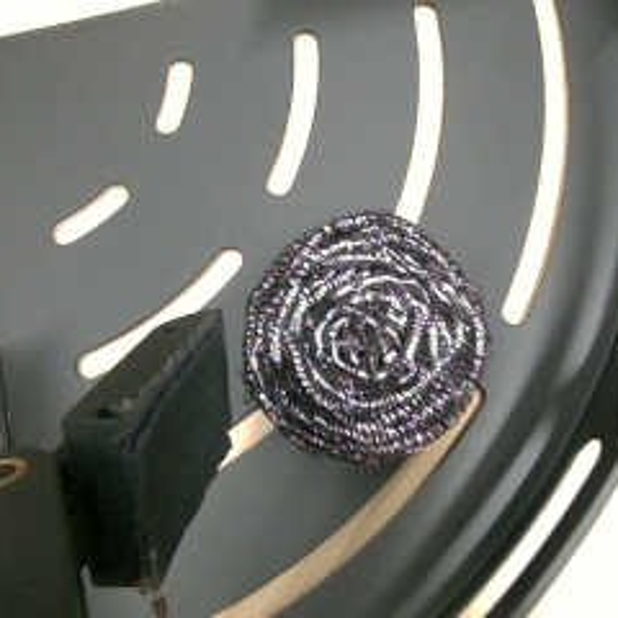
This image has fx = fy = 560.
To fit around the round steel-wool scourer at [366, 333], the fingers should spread 0.057 m.
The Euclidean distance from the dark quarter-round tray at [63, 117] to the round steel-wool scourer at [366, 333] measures 0.129 m.
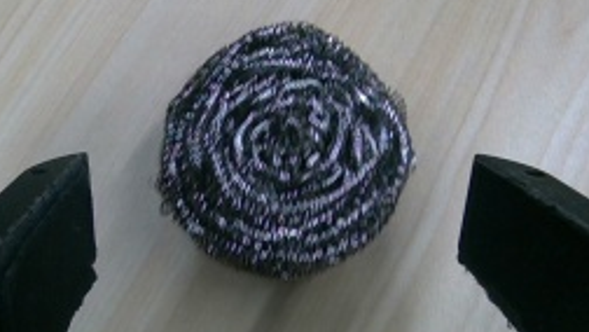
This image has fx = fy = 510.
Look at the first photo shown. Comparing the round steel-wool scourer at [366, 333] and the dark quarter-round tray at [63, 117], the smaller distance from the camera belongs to the round steel-wool scourer.
